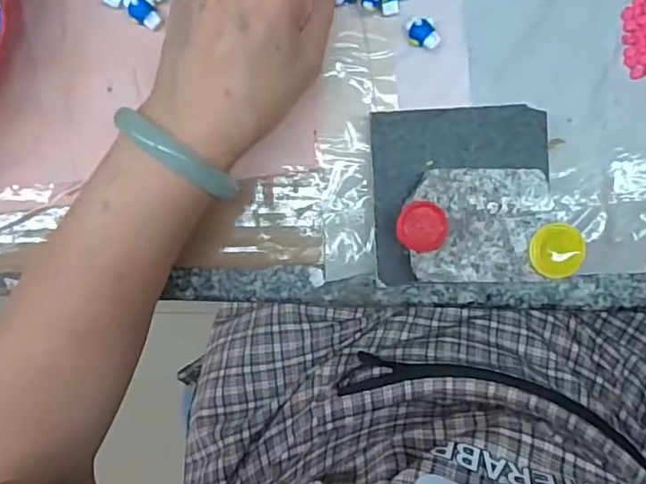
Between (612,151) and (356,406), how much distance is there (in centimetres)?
23.1

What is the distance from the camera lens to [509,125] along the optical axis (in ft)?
1.031

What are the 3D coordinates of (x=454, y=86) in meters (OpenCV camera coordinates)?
(0.077, -0.091, 0.335)

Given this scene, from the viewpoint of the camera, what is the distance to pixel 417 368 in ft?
1.298

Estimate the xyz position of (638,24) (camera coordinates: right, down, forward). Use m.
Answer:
(0.182, -0.125, 0.324)

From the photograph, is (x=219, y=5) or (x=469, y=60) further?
(x=469, y=60)

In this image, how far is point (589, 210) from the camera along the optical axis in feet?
1.085

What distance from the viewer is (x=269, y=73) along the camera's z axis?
26.9 centimetres

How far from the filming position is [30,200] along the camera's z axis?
357 millimetres

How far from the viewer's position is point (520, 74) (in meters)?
0.333

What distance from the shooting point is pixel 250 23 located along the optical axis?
10.17 inches

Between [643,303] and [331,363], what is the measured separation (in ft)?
0.699

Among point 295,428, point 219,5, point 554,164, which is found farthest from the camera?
point 295,428

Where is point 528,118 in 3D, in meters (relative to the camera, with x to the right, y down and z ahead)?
(0.114, -0.068, 0.315)

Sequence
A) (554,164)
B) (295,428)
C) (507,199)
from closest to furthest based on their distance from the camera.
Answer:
1. (507,199)
2. (554,164)
3. (295,428)

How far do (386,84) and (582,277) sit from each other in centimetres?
16.5

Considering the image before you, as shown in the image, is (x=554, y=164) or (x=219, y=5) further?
(x=554, y=164)

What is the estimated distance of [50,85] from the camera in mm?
354

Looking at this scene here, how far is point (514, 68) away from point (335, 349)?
23.4 cm

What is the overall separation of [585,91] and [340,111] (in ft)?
0.471

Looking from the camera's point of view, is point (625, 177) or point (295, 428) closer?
point (625, 177)

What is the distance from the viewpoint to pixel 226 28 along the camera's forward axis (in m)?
0.259

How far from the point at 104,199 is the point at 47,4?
155 millimetres
